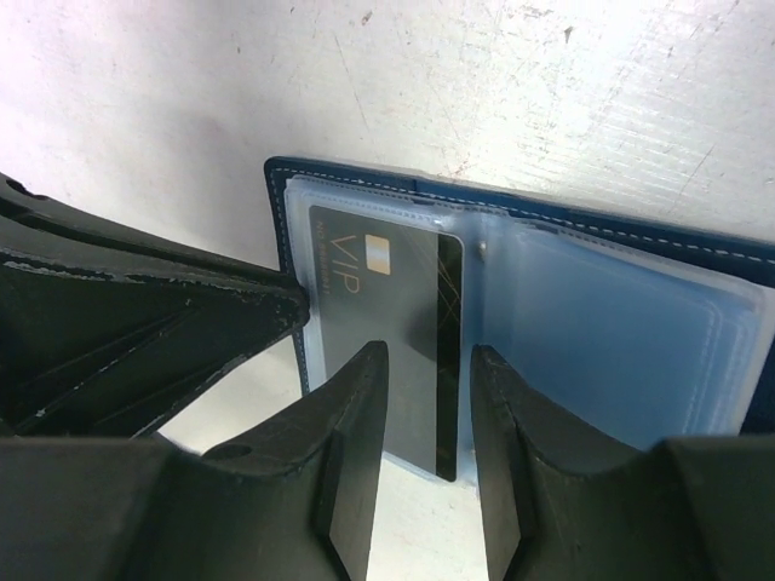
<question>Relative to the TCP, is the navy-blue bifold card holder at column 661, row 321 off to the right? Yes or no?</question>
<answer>Yes</answer>
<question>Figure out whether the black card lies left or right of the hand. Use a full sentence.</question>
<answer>With the gripper as reference, the black card sits to the left.</answer>
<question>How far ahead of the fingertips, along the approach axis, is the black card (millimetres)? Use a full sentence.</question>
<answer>The forward distance from the fingertips along the approach axis to the black card is 22 mm.</answer>
